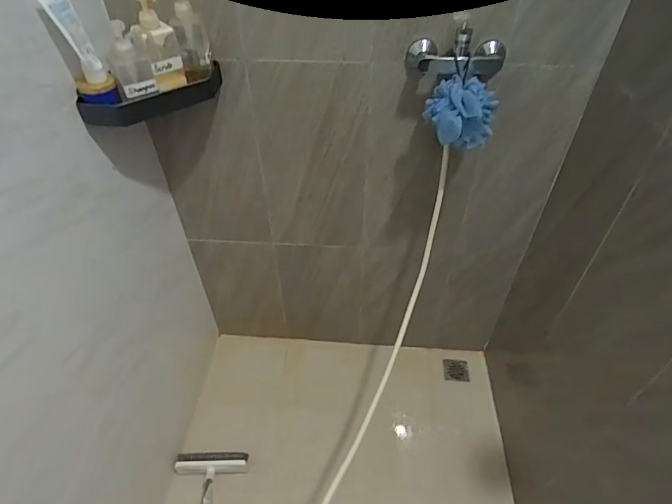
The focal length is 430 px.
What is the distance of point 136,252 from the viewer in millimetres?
1093

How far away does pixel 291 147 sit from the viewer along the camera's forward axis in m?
1.131

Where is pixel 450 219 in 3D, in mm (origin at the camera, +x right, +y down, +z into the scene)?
(351, -98, 1307)

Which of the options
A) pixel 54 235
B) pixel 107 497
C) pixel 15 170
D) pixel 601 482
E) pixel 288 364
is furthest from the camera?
pixel 288 364

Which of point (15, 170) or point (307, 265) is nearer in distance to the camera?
point (15, 170)

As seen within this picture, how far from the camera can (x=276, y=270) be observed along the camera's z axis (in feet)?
4.796

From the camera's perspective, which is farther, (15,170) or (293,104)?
(293,104)

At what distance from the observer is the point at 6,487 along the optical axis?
0.729 metres

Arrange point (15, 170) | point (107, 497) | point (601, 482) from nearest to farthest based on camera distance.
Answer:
point (15, 170), point (601, 482), point (107, 497)

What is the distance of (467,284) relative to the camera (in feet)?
4.873

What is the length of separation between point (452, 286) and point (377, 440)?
579mm

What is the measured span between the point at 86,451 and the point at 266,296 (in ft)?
2.391

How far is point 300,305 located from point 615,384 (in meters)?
0.981

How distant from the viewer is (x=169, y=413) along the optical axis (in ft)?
4.359

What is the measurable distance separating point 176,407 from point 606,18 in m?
1.515

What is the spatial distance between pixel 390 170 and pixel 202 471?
108.7 cm

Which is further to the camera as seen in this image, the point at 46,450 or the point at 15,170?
the point at 46,450

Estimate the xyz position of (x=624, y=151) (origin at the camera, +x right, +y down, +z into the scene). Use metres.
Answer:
(0.571, -0.198, 0.847)

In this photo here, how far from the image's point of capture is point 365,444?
139.8cm

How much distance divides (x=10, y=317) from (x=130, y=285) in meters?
0.357

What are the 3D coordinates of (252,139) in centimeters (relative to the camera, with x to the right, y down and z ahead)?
(-21.8, -29.5, 112.4)

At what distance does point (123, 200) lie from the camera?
1.007 metres

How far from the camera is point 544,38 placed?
0.919 metres
